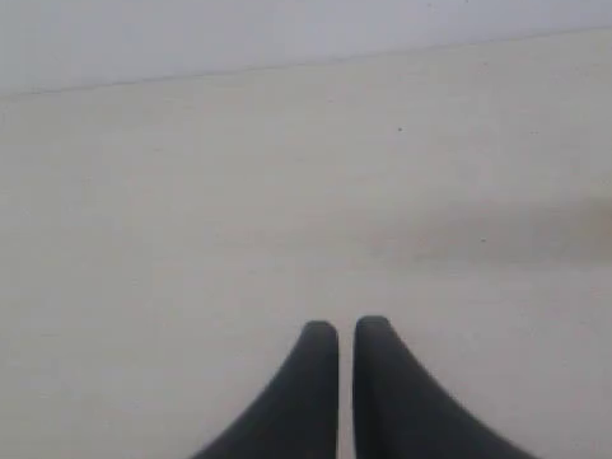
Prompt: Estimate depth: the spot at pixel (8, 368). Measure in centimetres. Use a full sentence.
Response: Looking through the camera, the spot at pixel (8, 368) is about 35.7 cm away.

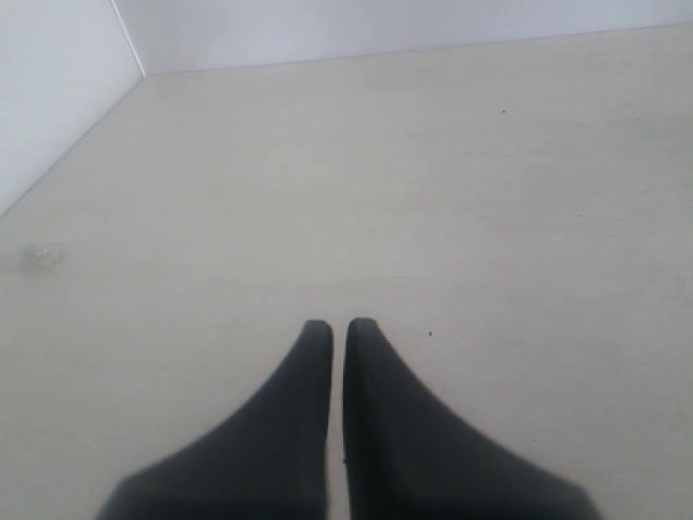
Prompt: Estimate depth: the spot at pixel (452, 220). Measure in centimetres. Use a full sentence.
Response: Looking through the camera, the spot at pixel (452, 220) is about 37.7 cm away.

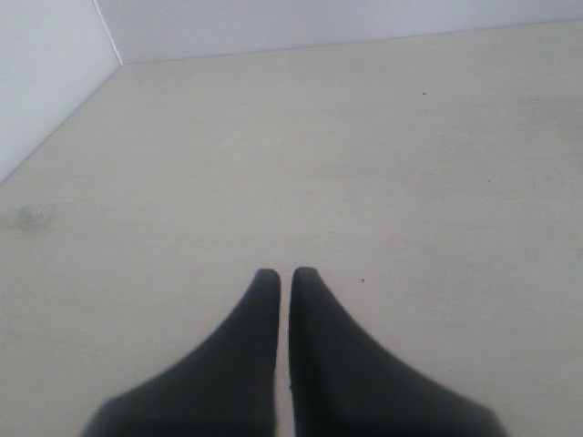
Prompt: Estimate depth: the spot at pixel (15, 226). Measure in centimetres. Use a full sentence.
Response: Looking through the camera, the spot at pixel (15, 226) is about 44.2 cm away.

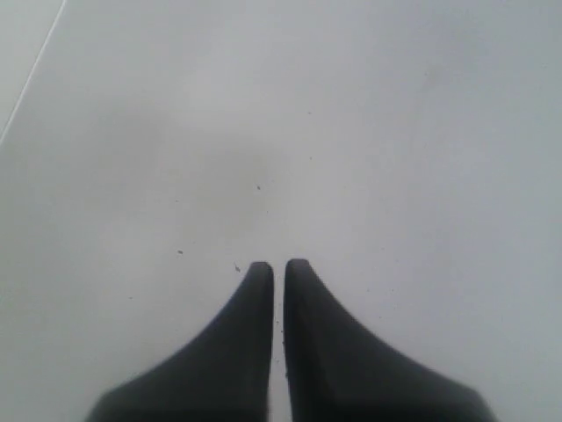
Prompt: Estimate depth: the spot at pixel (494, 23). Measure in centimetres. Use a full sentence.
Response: Looking through the camera, the spot at pixel (494, 23) is about 40.2 cm away.

